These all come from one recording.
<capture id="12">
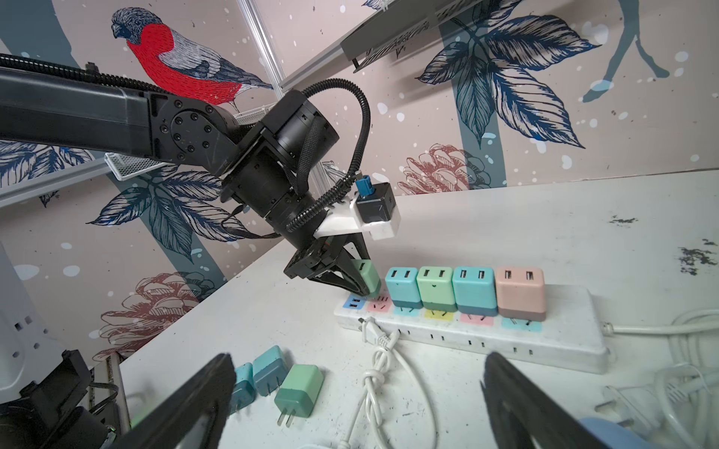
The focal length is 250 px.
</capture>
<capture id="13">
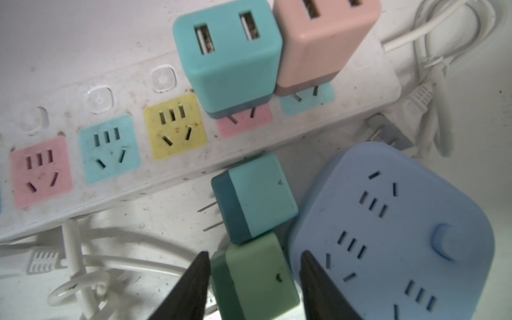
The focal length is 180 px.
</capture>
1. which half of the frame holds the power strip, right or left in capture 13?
left
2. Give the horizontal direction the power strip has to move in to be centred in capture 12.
left
